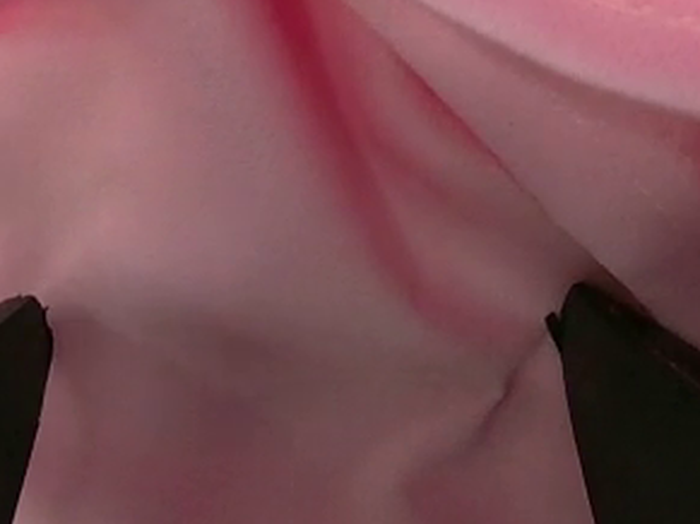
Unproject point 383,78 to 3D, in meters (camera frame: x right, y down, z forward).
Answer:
(0.005, -0.026, 0.132)

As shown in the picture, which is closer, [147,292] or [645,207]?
[645,207]

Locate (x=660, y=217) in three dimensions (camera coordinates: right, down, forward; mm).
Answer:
(37, -5, 115)

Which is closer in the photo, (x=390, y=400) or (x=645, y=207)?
(x=645, y=207)

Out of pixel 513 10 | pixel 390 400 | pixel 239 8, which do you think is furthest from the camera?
pixel 390 400

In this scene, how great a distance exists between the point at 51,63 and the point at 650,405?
0.095 m

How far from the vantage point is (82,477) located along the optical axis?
157 mm

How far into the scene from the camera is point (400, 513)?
15.8cm

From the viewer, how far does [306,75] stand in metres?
0.135

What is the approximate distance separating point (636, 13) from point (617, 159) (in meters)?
0.019

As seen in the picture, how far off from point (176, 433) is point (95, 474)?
0.015 metres

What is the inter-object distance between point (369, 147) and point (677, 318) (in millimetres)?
48

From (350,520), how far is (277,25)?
0.081 metres

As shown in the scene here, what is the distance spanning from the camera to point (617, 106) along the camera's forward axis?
11.0cm

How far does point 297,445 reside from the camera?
157 millimetres

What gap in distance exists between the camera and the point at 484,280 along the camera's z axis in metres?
0.143

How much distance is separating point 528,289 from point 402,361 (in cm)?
2.2

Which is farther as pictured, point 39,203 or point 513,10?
point 39,203

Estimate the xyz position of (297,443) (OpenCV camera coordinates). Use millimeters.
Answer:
(-9, 29, 157)

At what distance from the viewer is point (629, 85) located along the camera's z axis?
103 millimetres

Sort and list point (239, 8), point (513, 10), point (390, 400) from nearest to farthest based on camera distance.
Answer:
point (513, 10) → point (239, 8) → point (390, 400)

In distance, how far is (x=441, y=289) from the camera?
0.145 m

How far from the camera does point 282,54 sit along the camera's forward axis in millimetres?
133
